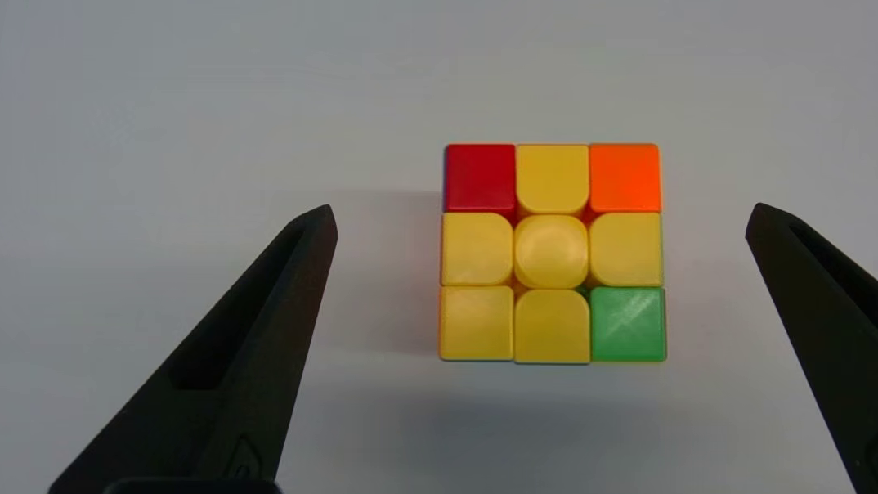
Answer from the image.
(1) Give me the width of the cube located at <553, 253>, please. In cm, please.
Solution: 1.9 cm.
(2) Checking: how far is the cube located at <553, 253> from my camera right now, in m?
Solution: 0.138 m.
